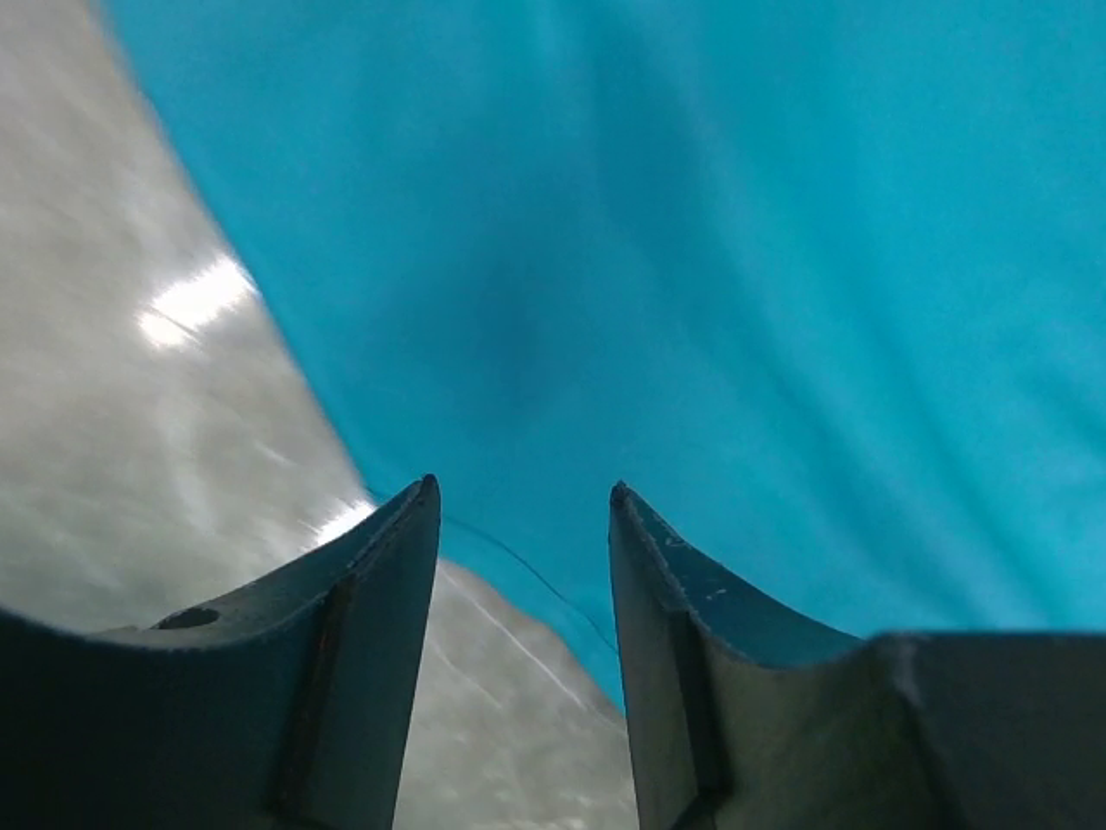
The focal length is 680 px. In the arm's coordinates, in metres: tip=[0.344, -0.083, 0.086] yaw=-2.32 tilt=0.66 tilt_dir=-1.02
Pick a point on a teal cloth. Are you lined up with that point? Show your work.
Teal cloth: pixel (757, 260)
Where the gripper would land if lowered straight down: (487, 416)
Gap right in the picture ≈ 0.088 m
Gap up in the picture ≈ 0.051 m
Picture right, in the arm's axes = (cos(yaw), sin(yaw)) = (cos(-2.32), sin(-2.32)) = (-0.681, -0.732)
Picture up, in the arm's axes = (-sin(yaw), cos(yaw)) = (0.732, -0.681)
Move = gap right × picture right + gap up × picture up = 0.088 × (-0.681, -0.732) + 0.051 × (0.732, -0.681) = (-0.023, -0.099) m
New position = tip + move = (0.344, -0.083) + (-0.023, -0.099) = (0.321, -0.182) m
Distance to move = √((-0.023)² + (-0.099)²) = 0.102 m
Lined up (within 0.02 m)? 0.102 ≥ 0.02, so no
